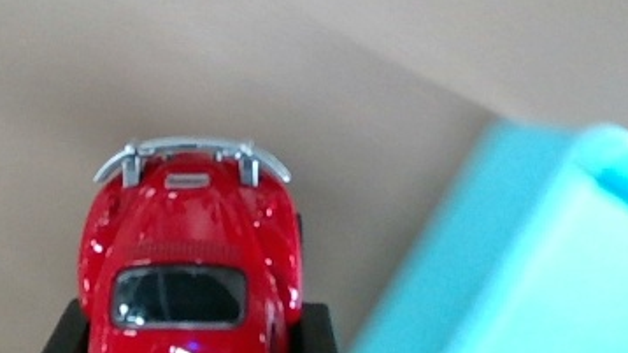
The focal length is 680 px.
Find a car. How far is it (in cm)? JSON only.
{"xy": [192, 244], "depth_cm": 13.2}
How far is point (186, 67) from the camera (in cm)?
34.3
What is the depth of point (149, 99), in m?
0.344
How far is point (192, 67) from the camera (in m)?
0.343
